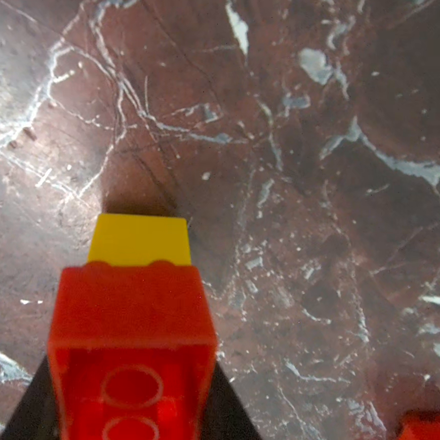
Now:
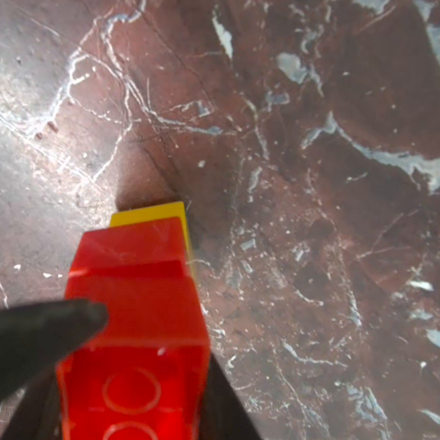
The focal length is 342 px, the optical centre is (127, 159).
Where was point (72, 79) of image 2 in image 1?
[53, 76]
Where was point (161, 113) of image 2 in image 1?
[161, 118]
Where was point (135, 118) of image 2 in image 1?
[130, 123]
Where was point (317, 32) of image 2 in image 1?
[347, 25]
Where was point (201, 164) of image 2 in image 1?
[206, 176]
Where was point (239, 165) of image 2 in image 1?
[248, 177]
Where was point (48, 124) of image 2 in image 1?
[24, 131]
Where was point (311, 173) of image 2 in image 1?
[328, 186]
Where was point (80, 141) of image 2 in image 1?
[63, 150]
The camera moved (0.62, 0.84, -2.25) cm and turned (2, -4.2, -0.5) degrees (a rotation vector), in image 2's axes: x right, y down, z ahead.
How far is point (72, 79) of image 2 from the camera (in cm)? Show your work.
Same point in image 1: (53, 76)
Lens distortion: small, but non-square pixels can throw off triangulation
Depth by eye ≈ 13.4 cm
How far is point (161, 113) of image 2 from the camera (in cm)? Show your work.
Same point in image 1: (161, 118)
Lens distortion: small
Corrected for the turn = (161, 118) rotated by (-2, 4.2, 0.5) degrees = (187, 130)
Shift in x = 187 - 161 = 26 px
Pixels from centre = 187 - 127 = 60 px
Depth = (focal length × move right - pixels from centre × move ahead) / shift = (342 × 0.62 - 60 × (-2.25)) / 26 = (212.04 - (-135)) / 26 = 347.04 / 26 = 13.3 cm
